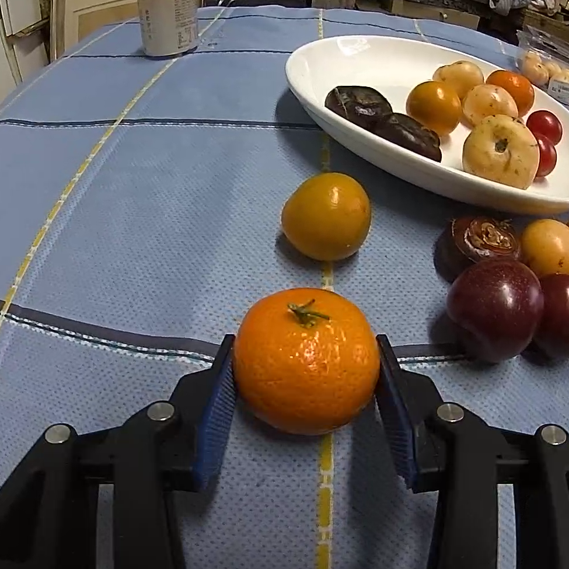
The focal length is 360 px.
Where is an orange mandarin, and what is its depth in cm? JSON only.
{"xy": [306, 359], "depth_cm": 9.1}
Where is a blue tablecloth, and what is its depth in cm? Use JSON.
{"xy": [129, 217], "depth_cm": 17.3}
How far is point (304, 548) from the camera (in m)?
0.086
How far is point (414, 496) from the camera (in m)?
0.099
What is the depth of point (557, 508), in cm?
4.2
